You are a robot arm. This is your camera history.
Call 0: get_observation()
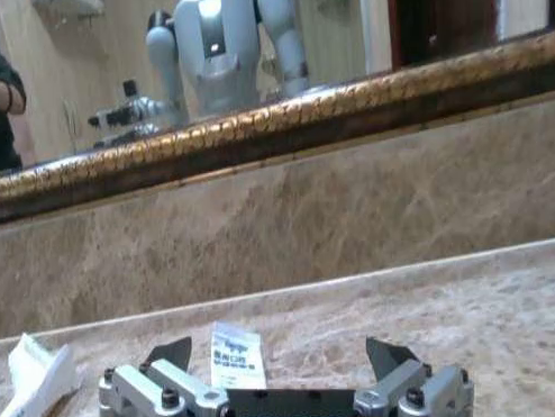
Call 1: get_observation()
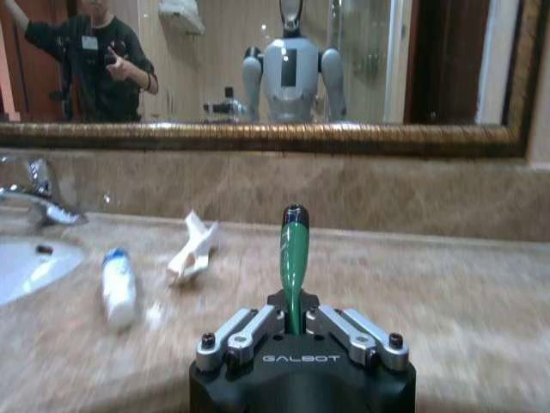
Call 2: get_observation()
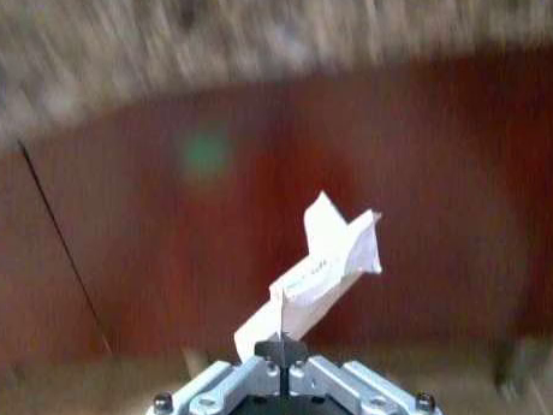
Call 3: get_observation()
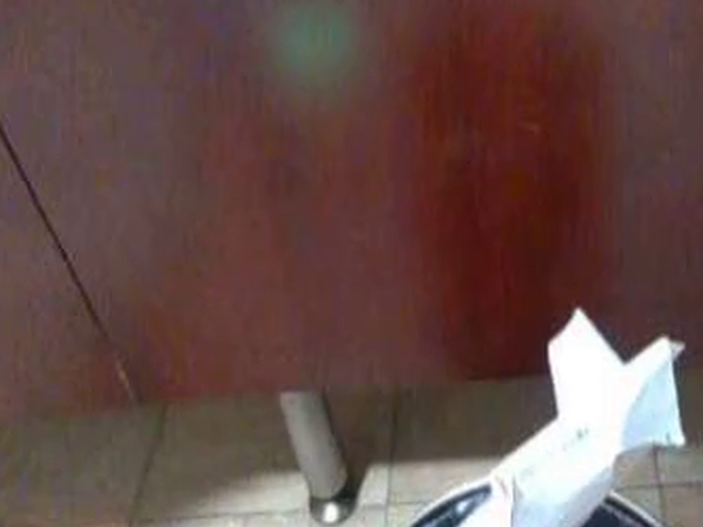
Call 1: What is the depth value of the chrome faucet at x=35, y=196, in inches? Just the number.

23.6

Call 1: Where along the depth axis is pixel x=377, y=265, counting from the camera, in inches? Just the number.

18.4

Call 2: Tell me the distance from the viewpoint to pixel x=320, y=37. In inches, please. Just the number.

14.4

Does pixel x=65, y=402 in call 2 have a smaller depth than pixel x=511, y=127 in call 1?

No

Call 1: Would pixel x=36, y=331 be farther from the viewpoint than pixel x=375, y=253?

No

